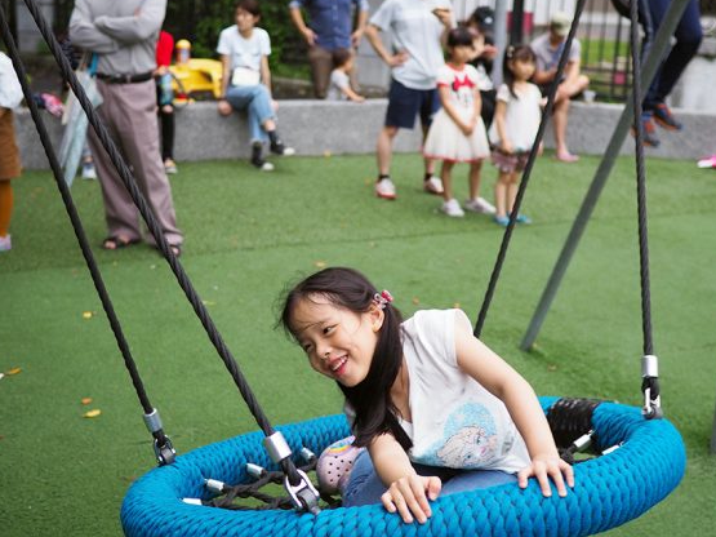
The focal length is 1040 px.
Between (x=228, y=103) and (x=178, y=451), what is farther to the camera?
(x=228, y=103)

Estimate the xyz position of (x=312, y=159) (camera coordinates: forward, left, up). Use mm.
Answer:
(8960, 389, 940)

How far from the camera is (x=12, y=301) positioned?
509 cm

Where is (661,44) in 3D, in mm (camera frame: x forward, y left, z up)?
(3811, -1113, 822)

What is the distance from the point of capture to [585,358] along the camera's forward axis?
4.54 m

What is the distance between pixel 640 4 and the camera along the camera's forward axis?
4.62 meters

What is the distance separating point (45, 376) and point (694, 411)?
2.56 m

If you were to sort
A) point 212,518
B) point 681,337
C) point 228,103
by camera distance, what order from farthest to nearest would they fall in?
1. point 228,103
2. point 681,337
3. point 212,518

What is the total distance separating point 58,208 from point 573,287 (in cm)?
339

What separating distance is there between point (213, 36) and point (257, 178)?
160 inches

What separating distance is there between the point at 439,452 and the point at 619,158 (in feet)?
24.7

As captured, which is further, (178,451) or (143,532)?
(178,451)

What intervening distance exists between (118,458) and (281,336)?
1340 mm

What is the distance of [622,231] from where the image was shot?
685 centimetres

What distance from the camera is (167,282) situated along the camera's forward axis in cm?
550

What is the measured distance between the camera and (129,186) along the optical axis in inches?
74.1

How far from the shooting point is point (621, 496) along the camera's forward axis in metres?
1.97

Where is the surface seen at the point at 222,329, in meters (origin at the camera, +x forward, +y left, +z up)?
(4.76, 0.62, -0.28)

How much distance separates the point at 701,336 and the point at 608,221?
229cm

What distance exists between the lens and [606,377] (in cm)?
433

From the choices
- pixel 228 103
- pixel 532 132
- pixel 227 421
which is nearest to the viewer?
pixel 227 421

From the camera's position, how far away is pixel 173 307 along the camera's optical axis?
5085 mm

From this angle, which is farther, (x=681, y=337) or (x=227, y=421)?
(x=681, y=337)
